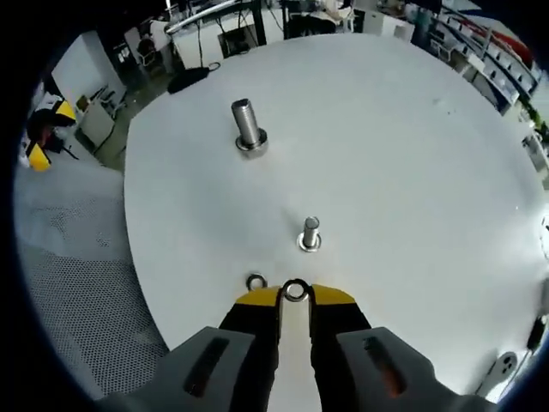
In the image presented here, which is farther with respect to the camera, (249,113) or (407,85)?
(407,85)

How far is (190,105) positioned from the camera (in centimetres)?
26.7

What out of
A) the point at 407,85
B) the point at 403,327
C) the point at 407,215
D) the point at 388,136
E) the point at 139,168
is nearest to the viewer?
the point at 403,327

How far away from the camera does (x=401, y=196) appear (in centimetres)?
16.6

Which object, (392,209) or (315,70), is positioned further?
(315,70)

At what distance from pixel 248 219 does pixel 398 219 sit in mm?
148

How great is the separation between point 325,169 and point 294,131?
66mm

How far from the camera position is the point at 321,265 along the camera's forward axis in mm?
148

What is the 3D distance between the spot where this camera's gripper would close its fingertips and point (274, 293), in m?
0.040

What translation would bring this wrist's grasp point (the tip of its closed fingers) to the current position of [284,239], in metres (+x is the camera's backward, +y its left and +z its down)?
(-0.032, 0.014, -0.026)

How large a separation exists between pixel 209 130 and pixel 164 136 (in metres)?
0.099

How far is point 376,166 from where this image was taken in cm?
18.1

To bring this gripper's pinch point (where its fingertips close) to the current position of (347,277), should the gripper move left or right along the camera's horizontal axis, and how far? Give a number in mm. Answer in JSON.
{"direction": "right", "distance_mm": 40}

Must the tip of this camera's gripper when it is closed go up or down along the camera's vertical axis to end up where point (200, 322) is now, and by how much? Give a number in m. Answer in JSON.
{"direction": "down", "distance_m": 0.056}

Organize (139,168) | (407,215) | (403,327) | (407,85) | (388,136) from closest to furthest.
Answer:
(403,327)
(407,215)
(388,136)
(139,168)
(407,85)

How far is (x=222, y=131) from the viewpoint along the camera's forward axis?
22.1 centimetres

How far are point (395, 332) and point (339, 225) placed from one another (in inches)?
4.79

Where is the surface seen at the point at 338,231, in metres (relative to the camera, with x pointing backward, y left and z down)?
(-0.159, -0.045, 0.023)

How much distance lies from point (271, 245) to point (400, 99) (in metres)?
0.317

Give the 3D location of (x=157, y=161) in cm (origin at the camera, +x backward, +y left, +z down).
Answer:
(-21.7, 19.8, -6.7)

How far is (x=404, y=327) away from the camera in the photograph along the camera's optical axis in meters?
0.116

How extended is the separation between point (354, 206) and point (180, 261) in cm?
18.4

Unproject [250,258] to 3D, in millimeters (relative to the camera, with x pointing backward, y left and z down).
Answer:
(-155, 34, 47)

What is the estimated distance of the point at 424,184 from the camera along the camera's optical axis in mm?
169

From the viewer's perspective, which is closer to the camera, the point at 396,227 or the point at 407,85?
the point at 396,227

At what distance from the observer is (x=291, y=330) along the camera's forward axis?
12.8cm

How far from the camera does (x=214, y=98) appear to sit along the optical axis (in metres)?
0.262
